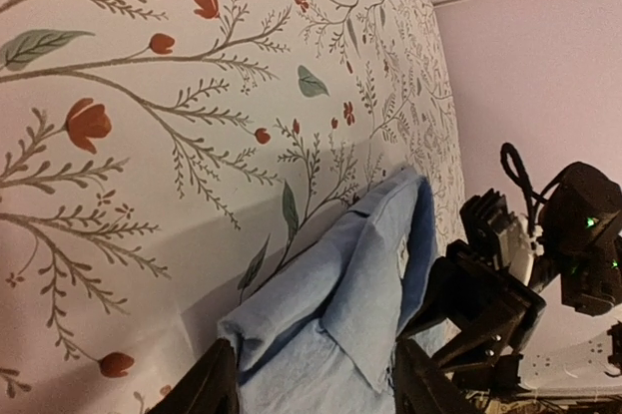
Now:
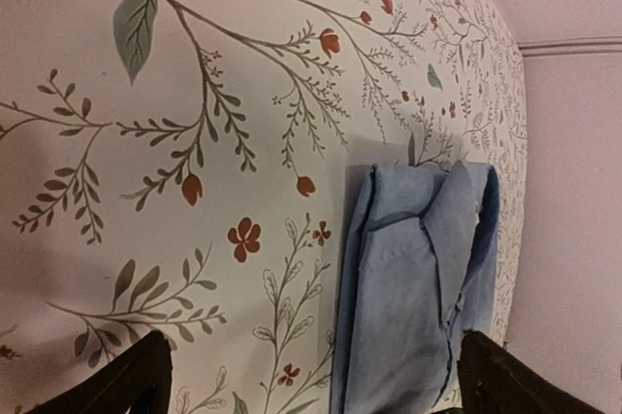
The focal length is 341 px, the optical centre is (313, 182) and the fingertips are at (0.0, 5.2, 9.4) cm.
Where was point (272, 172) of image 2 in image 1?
[54, 376]
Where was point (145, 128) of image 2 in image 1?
out of view
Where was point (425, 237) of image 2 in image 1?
[330, 342]
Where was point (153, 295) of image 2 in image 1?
out of view
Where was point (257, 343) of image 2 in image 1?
out of view
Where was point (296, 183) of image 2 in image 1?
[98, 369]
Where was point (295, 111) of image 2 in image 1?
[52, 277]
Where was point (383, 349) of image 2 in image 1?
out of view
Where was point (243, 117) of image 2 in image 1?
out of view
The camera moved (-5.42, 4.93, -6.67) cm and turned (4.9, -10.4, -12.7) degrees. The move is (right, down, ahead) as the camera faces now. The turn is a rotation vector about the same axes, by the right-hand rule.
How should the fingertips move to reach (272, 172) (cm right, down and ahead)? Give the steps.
Same point in image 1: (54, 376)
Lens distortion: too large to triangulate
Depth ≈ 14.2 cm
Right of the camera = (x - centre x) · depth / focal length = (272 - 313) · 14.2 / 341 = -1.7 cm
Down from the camera = (y - centre y) · depth / focal length = (172 - 182) · 14.2 / 341 = -0.4 cm
Offset = (right, down, depth) - fingertips = (-1.7, -0.4, 14.2) - (0.0, 5.2, 9.4) = (-1.7, -5.6, 4.8) cm
Would the fingertips close on that exact spot? no
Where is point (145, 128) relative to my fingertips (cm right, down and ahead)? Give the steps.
Same point in image 1: out of view, so can't triangulate
Depth ≈ 10.1 cm
Right of the camera ≈ -5.5 cm
Down from the camera ≈ -1.8 cm
Offset = (right, down, depth) - fingertips = (-5.5, -1.8, 10.1) - (0.0, 5.2, 9.4) = (-5.5, -7.0, 0.7) cm
Would the fingertips close on that exact spot? no
